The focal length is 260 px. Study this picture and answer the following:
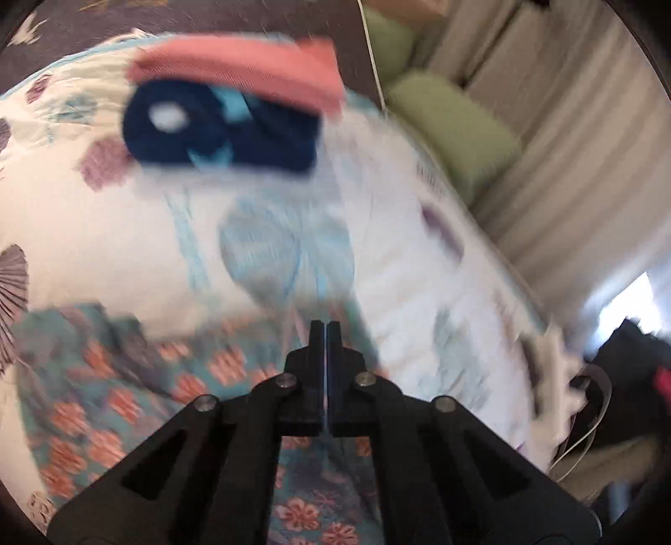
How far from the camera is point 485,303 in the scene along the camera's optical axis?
1.089 ft

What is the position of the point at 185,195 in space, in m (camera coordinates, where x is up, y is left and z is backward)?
(0.055, 0.112, -0.181)

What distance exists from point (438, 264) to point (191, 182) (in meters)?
0.283

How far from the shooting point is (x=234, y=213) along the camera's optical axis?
0.622 ft

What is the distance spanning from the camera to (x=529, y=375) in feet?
0.976

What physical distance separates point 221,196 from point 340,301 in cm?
12.7

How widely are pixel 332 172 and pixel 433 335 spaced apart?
0.682 feet

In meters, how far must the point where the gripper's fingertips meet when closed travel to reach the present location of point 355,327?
0.036

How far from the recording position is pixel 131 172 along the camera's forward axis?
0.173m

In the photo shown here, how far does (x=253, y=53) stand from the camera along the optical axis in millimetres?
164

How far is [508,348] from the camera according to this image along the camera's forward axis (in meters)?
0.301

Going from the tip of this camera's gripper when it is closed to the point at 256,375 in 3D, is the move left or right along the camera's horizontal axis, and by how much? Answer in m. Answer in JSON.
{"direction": "left", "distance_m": 0.036}

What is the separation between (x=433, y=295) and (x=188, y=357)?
220mm

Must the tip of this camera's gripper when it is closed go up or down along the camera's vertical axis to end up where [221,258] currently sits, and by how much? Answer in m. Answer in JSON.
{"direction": "up", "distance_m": 0.039}

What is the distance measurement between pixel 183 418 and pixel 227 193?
0.595 feet

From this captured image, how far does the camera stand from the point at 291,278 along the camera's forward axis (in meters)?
0.175

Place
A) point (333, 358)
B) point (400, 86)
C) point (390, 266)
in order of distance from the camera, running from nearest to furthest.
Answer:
point (333, 358) < point (390, 266) < point (400, 86)

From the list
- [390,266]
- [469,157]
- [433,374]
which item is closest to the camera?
[433,374]

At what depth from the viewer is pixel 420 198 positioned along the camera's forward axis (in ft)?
1.374

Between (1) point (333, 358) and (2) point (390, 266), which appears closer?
(1) point (333, 358)

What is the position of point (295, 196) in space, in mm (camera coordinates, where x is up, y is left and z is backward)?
(61, 27, -228)

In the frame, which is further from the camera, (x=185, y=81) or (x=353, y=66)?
(x=353, y=66)

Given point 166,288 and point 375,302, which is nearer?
point 166,288

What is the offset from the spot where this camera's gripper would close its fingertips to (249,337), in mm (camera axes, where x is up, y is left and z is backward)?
(-6, 41, -3)

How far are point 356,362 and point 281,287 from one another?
0.085 metres

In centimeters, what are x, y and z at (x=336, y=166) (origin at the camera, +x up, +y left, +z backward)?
(12.2, -1.5, -30.5)

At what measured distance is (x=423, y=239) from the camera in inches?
12.56
